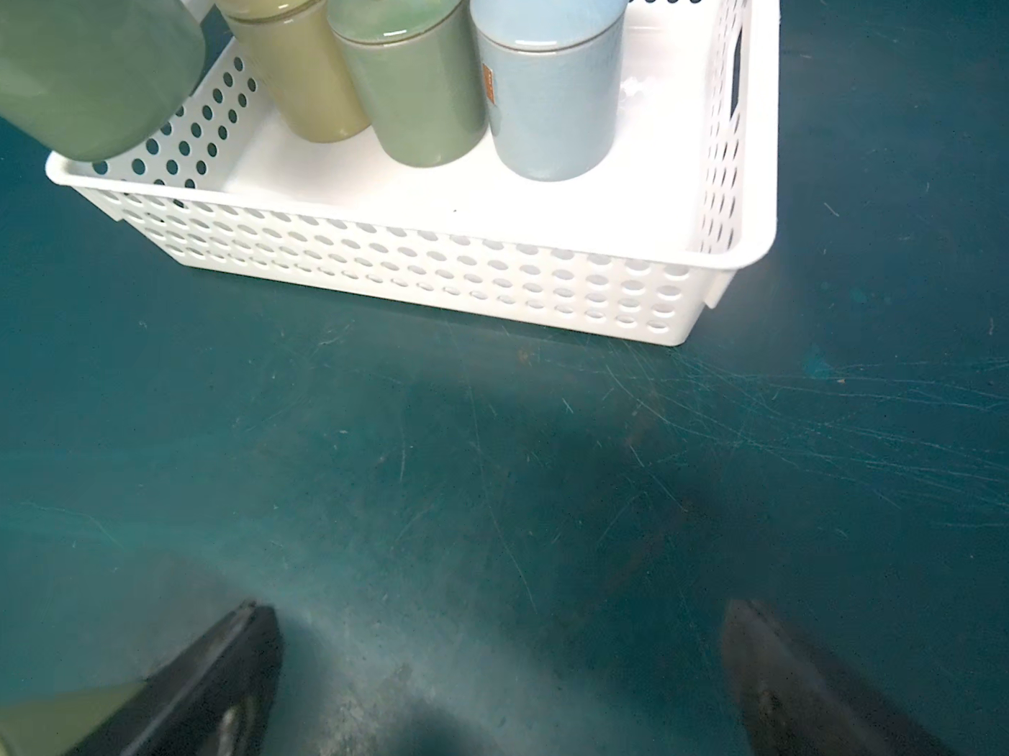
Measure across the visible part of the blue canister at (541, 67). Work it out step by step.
True span ≈ 7.4 cm
Endpoints: (482, 67), (620, 67)
Span in pixels = 620 - 482 = 138 px
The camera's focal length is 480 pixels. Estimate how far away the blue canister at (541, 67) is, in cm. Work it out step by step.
Depth = focal length · true span / span in pixels = 480 · 7.4 / 138 = 25.7 cm
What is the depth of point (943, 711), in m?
0.183
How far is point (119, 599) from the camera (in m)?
0.236
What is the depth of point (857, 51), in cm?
32.5
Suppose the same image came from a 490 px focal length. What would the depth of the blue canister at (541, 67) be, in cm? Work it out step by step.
Depth = focal length · true span / span in pixels = 490 · 7.4 / 138 = 26.3 cm
